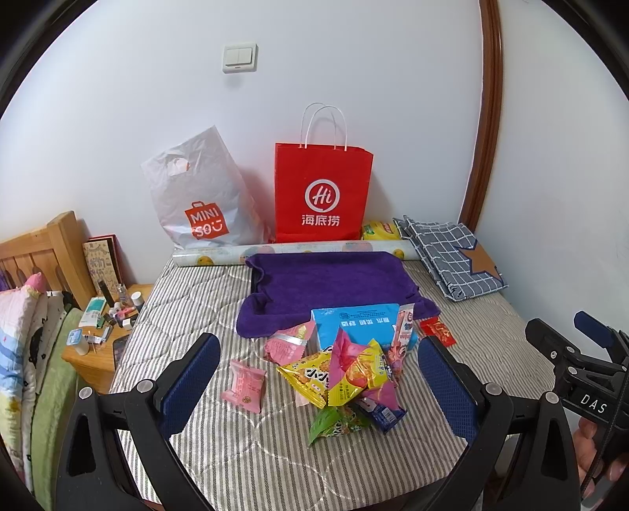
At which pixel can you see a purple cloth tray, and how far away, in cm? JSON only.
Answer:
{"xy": [330, 281], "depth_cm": 53.9}

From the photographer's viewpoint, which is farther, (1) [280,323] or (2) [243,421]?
(1) [280,323]

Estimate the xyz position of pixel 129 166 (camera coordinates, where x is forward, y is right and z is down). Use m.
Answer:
(0.510, -0.570, -0.303)

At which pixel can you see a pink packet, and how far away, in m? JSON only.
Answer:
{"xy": [244, 386], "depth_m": 0.281}

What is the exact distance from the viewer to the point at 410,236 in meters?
0.668

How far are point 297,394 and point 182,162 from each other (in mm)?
467

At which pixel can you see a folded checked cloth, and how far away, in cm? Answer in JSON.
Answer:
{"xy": [451, 258], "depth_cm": 61.8}

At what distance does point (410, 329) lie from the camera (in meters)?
0.321

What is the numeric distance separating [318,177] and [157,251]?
1.913 ft

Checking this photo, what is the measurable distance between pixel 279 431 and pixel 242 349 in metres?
0.153

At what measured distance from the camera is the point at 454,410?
0.224 feet

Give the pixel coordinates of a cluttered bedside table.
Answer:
[102,342]

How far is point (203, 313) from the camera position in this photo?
422 mm

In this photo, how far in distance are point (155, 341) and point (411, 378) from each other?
1.452 feet

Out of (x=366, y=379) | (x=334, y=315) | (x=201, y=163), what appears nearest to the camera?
(x=366, y=379)

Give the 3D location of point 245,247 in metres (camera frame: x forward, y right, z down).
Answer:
(0.553, -0.175, -0.048)

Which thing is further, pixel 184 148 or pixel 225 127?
pixel 225 127

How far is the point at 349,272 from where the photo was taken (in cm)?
57.3

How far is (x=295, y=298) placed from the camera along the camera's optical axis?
18.98 inches

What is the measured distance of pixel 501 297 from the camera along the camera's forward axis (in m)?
0.541

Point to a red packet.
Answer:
[436,331]

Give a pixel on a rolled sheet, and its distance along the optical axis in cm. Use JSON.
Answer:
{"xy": [291, 250], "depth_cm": 56.9}

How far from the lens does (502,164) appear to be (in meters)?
0.588
